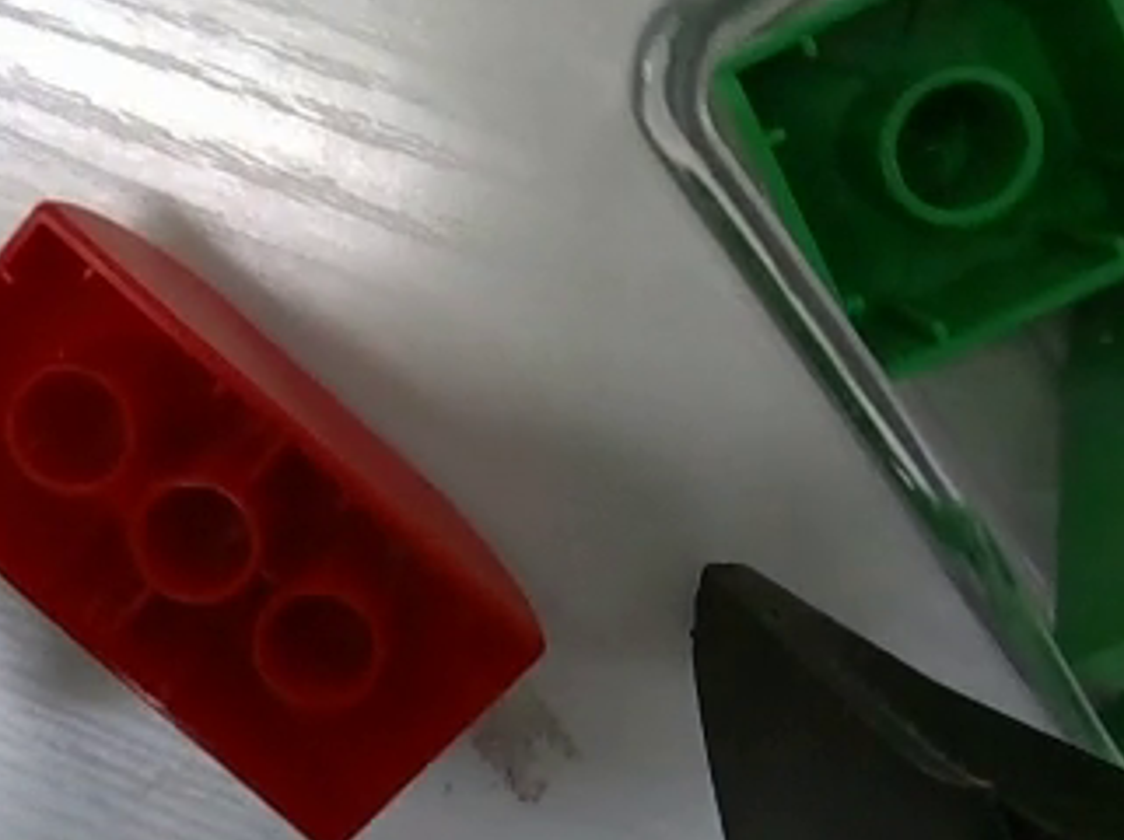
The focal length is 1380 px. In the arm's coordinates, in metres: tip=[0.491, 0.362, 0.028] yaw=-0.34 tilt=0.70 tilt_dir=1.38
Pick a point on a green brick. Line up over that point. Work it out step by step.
Green brick: pixel (961, 131)
Going straight down, the gripper lands at: (320, 593)
Offset right in the image ≈ 0.058 m
Offset up in the image ≈ 0.049 m
Image right, in the arm's axes = (cos(yaw), sin(yaw)) = (cos(-0.34), sin(-0.34)) = (0.943, -0.333)
Image up, in the arm's axes = (-sin(yaw), cos(yaw)) = (0.333, 0.943)
Move = offset right · image right + offset up · image up = 0.058 · (0.943, -0.333) + 0.049 · (0.333, 0.943) = (0.071, 0.027) m
Target = tip + move = (0.491, 0.362) + (0.071, 0.027) = (0.562, 0.389) m
Distance to move = √(0.071² + 0.027²) = 0.076 m
Lined up before the move (within 0.02 m)? 0.076 ≥ 0.02, so no
